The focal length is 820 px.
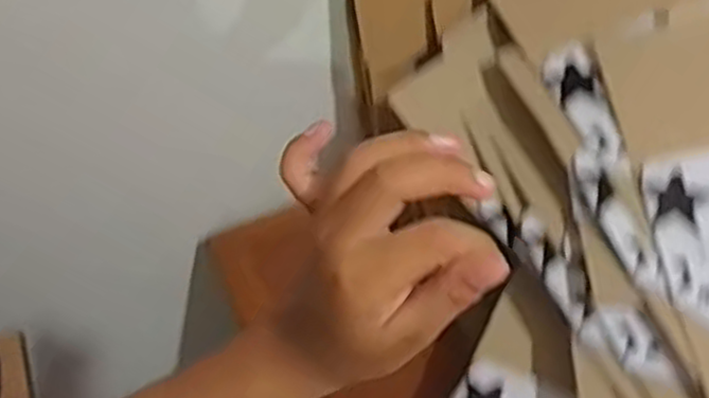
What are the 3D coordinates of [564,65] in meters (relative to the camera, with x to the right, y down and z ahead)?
(0.184, -0.117, 0.715)

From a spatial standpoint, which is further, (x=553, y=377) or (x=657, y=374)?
(x=553, y=377)

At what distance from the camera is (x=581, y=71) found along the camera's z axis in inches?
28.08

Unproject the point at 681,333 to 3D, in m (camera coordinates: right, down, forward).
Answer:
(0.248, 0.102, 0.606)

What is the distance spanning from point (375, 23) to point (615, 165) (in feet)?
0.881

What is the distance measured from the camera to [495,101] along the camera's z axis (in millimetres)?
743

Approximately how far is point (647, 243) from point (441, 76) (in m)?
0.246

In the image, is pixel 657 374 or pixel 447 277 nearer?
pixel 447 277

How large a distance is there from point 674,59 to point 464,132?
0.671 feet

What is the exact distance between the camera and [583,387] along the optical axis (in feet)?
2.077

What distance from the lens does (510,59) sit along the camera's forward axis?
2.399 feet

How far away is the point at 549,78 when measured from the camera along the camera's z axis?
0.706 meters

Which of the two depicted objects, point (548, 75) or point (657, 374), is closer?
point (657, 374)

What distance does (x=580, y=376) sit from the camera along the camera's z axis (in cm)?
63.7

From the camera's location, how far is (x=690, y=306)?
0.608 meters

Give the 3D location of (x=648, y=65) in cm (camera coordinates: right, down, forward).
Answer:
(27.2, -12.3, 75.2)

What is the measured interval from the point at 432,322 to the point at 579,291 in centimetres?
35.2

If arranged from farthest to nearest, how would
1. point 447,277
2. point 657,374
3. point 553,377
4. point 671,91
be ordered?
point 671,91 → point 553,377 → point 657,374 → point 447,277

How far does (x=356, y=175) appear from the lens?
331mm

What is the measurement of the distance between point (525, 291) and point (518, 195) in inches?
3.36

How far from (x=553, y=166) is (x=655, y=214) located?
9.7 centimetres

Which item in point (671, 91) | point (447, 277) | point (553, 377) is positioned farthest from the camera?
point (671, 91)

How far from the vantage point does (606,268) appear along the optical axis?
2.100 feet
